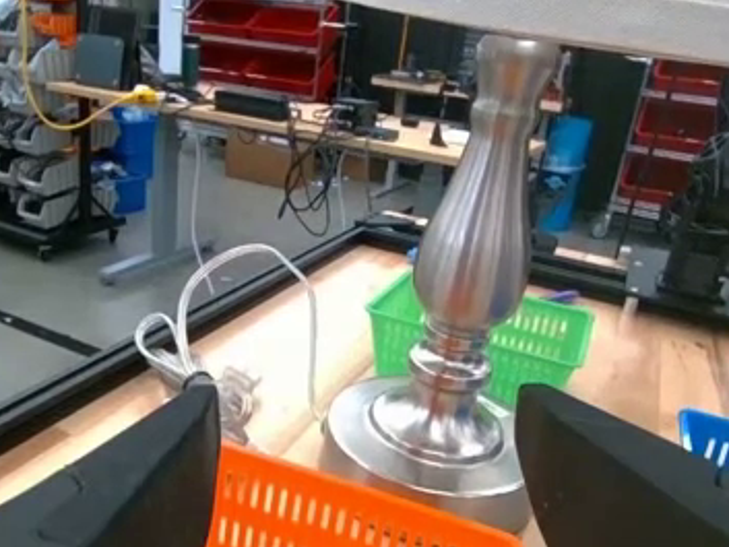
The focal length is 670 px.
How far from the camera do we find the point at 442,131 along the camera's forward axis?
239.1 centimetres

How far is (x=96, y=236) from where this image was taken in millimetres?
2873

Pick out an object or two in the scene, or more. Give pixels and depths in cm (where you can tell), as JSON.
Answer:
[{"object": "lamp", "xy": [473, 277], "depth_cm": 33.6}, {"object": "green tray", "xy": [535, 335]}]

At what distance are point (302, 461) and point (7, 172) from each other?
105.51 inches

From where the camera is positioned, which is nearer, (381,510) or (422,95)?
(381,510)

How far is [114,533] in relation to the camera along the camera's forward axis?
0.061 m

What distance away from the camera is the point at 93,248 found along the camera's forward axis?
8.969 ft

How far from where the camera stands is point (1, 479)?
1.105 feet

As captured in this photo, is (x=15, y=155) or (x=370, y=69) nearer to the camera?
(x=15, y=155)

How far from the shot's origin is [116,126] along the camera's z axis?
2.893 m

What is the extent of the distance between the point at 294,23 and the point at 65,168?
259.1cm

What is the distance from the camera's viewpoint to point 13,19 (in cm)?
235.7

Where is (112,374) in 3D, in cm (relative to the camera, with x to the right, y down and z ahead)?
(-16.7, 6.7, 42.6)

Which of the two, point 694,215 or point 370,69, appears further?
point 370,69

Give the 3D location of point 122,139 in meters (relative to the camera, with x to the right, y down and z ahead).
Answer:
(-1.102, -0.608, 2.987)

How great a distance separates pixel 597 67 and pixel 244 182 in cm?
195.9

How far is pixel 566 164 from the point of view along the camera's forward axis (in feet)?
11.444

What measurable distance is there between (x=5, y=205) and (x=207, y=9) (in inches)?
99.54
